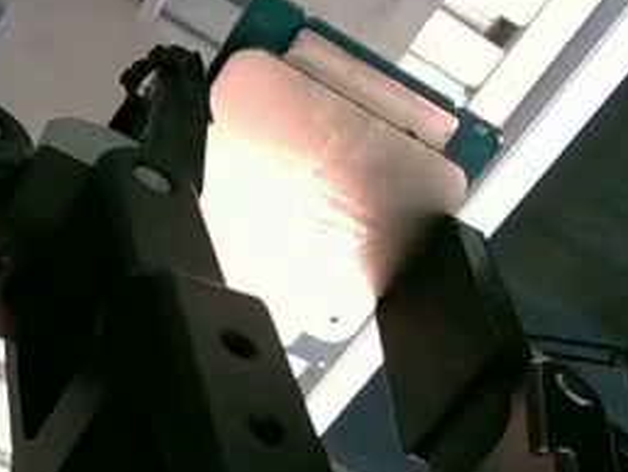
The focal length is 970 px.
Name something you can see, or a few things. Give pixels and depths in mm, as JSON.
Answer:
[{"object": "cpu", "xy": [331, 174], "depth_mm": 156}]

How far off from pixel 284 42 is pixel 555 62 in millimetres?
180

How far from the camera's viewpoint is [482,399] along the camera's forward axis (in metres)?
0.133

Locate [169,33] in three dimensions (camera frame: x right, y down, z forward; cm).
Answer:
(-4.1, -5.8, 27.6)

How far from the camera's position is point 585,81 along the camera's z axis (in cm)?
30.7

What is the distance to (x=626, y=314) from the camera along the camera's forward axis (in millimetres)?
1375

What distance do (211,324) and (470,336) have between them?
0.062 m

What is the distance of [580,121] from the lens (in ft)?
1.028

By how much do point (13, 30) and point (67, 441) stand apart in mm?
214

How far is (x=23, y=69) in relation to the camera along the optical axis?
289mm

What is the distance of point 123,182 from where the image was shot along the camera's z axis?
0.111m

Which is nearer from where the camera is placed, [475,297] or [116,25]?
[475,297]

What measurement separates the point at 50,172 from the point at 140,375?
0.038m

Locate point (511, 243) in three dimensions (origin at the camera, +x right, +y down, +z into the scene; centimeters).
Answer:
(26.1, 1.0, 130.7)

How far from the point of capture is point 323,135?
0.154 m

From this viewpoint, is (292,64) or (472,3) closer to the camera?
(292,64)

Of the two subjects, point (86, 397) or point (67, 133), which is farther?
point (67, 133)

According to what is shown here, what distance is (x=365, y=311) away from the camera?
166mm
